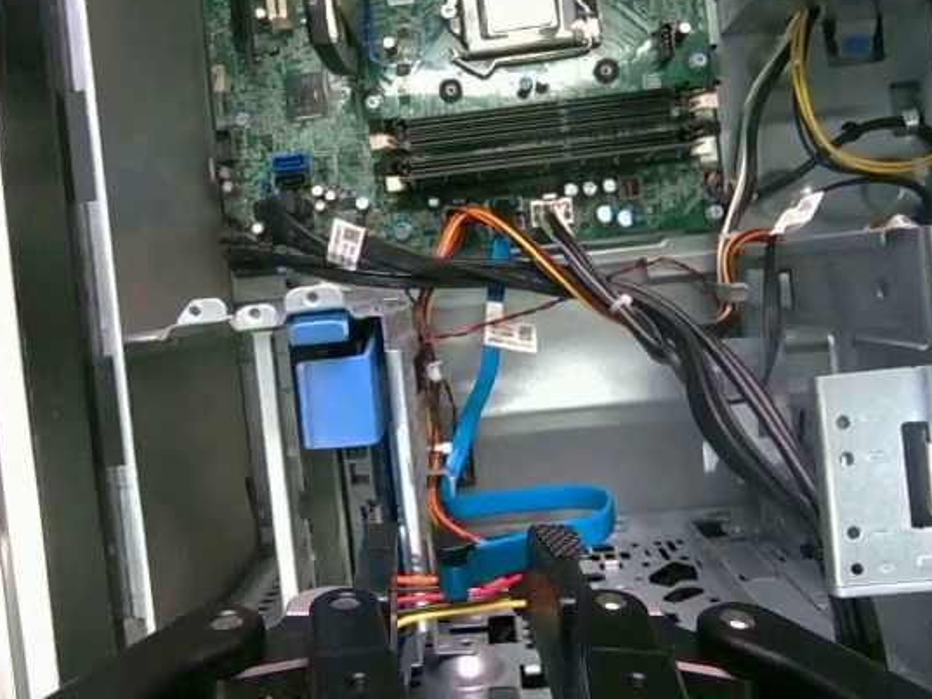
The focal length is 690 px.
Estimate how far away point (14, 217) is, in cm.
19.3
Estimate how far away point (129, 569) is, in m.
0.199
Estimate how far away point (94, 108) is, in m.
0.198
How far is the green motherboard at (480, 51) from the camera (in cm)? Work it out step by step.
Physical span ≈ 24.7 cm
Opposite edges: (210, 62), (708, 42)
Apparent span = √((708 − 210)² + (62 − 42)²) = 498 px
Depth = focal length × physical span ÷ apparent span = 690 × 24.7 ÷ 498 = 34.2 cm
